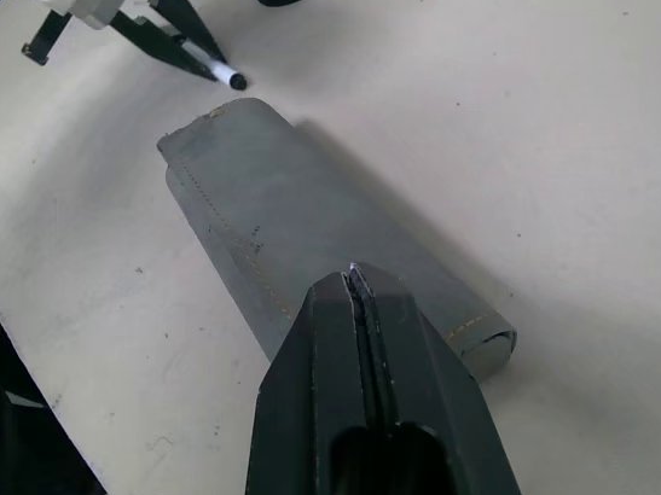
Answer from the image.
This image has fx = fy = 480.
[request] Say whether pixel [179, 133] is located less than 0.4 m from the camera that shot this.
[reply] yes
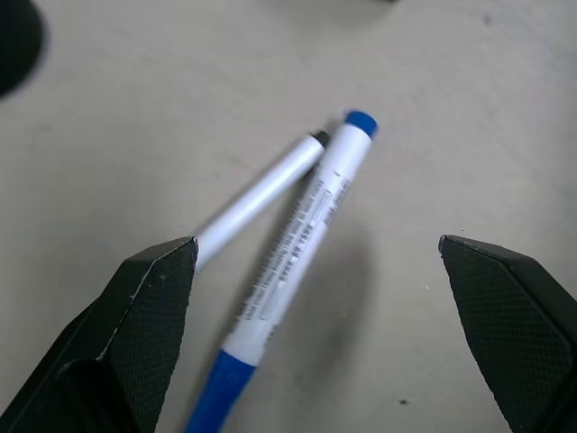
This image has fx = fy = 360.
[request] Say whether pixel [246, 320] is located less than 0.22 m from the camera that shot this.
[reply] yes
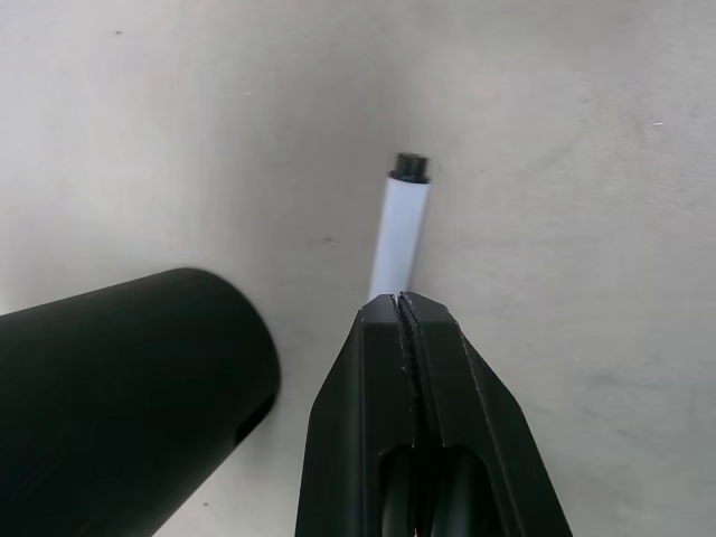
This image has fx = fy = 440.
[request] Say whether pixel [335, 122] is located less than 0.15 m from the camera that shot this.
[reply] yes
